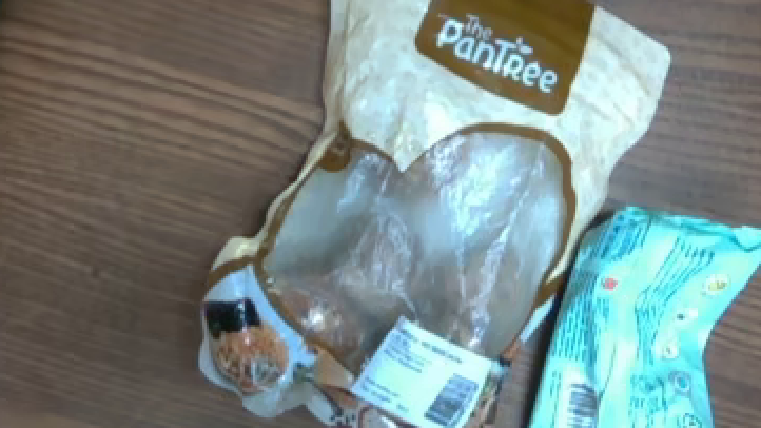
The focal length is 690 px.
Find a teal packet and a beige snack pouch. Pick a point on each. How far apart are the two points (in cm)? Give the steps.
Teal packet: pixel (667, 264), depth ≈ 28.5 cm
Beige snack pouch: pixel (376, 302), depth ≈ 27.3 cm
Offset across the image ≈ 12.1 cm
Depth offset = 28.5 − 27.3 = 1.2 cm
Total distance = √(offset across the image² + depth offset²) = √(12.1² + 1.2²) = 12.2 cm
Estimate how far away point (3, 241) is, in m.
0.296
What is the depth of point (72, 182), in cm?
29.9
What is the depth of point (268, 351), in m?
0.274
